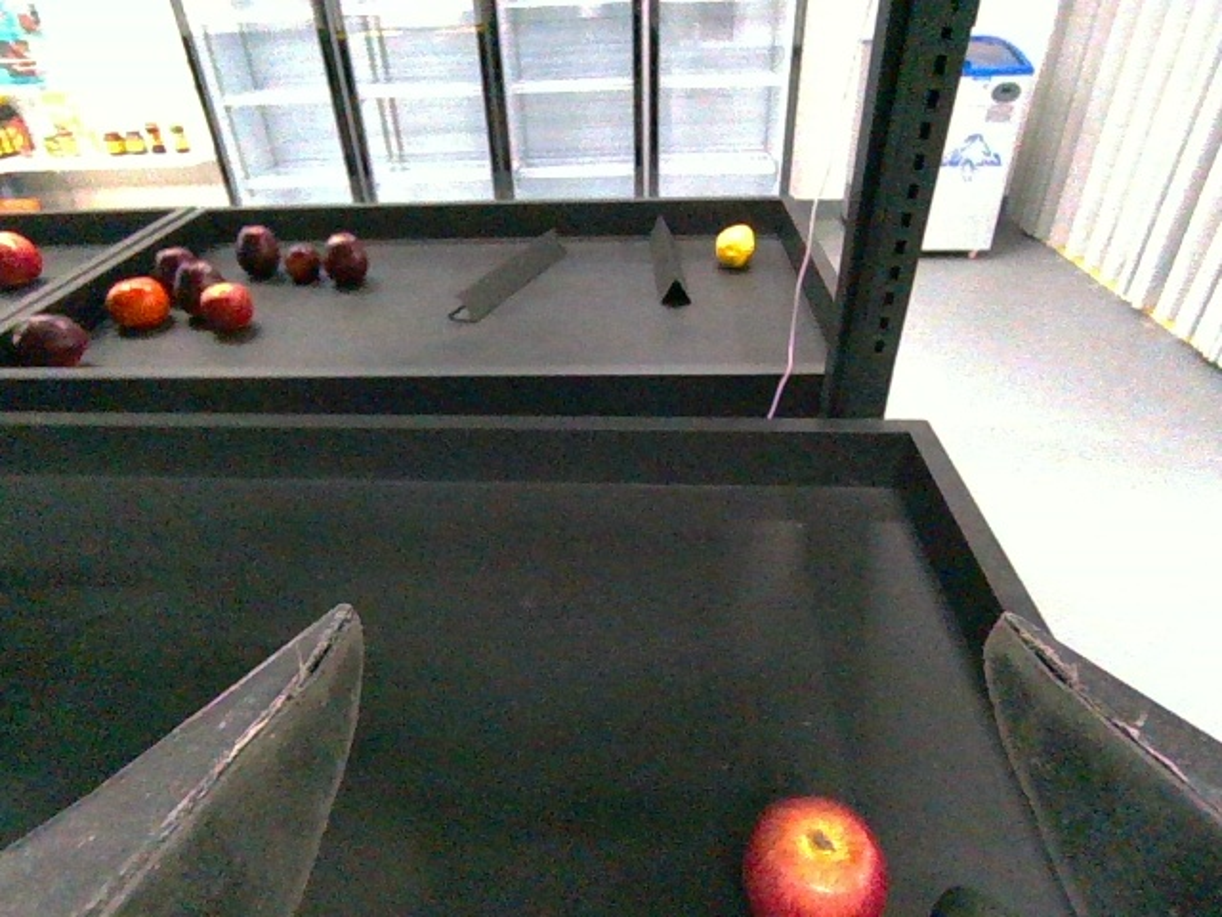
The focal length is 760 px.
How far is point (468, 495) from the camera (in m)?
0.812
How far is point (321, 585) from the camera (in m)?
0.698
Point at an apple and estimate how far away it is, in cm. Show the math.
Location: (816, 862)
Edges: (745, 856), (883, 856)
Apparent size = 883 - 745 = 138 px
Physical size: about 7.6 cm
Depth = focal length * physical size / apparent size = 760 * 7.6 / 138 = 41.9 cm
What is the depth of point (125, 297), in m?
1.187
